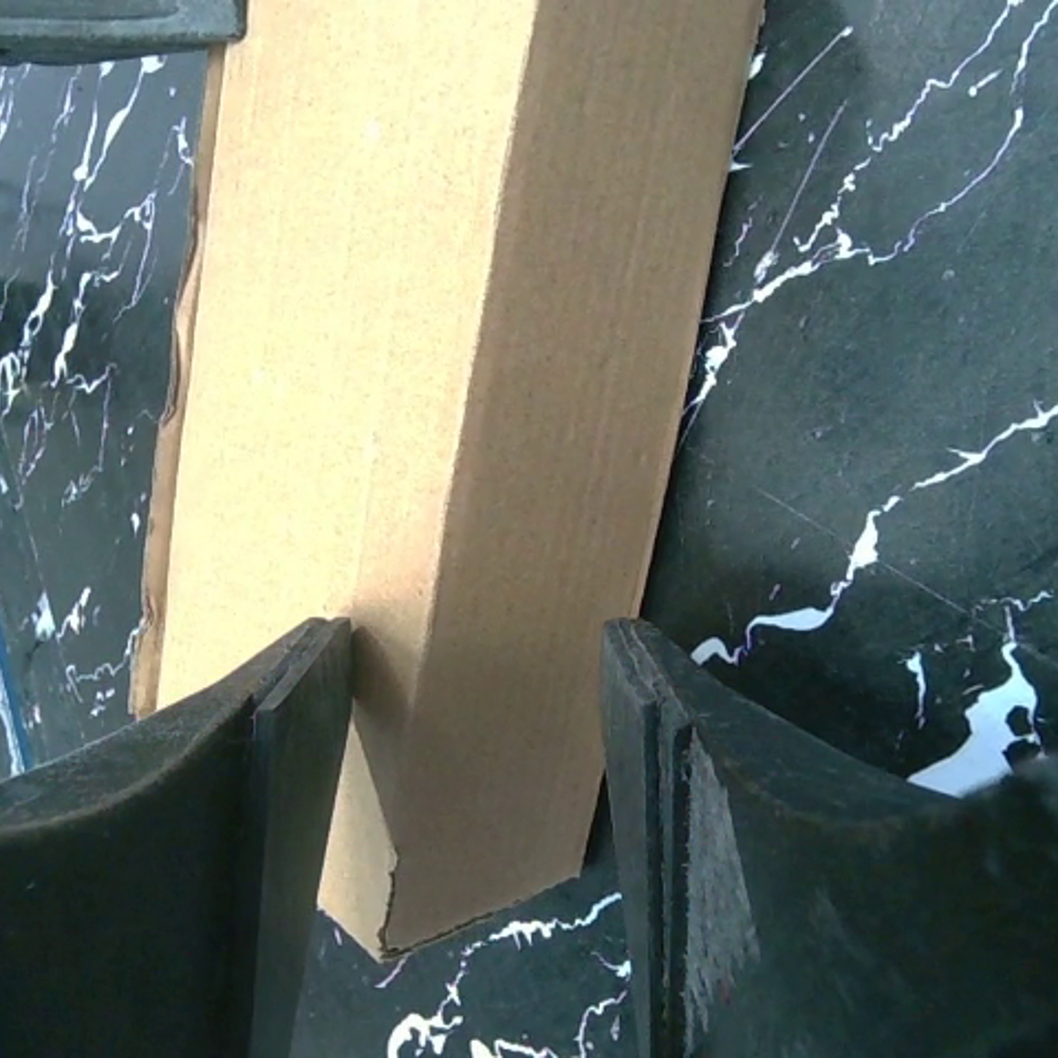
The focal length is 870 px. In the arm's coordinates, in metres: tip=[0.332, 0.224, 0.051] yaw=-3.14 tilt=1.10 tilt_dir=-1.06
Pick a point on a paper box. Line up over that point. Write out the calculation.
Paper box: pixel (455, 331)
Where the gripper would land: (474, 634)
Offset right in the image: about 0.013 m, ignoring height (the point only appears left of the landing spot because of the viewpoint)
Offset up in the image: about 0.047 m
Image right, in the arm's axes = (cos(yaw), sin(yaw)) = (cos(-3.14), sin(-3.14)) = (-1.000, -0.002)
Image up, in the arm's axes = (-sin(yaw), cos(yaw)) = (0.002, -1.000)
Move = offset right * image right + offset up * image up = 0.013 * (-1.000, -0.002) + 0.047 * (0.002, -1.000) = (-0.013, -0.047) m
Target = tip + move = (0.332, 0.224) + (-0.013, -0.047) = (0.319, 0.177) m
Distance to move = sqrt((-0.013)^2 + (-0.047)^2) = 0.049 m
Lined up before the move (within 0.02 m)? 0.049 >= 0.02, so no
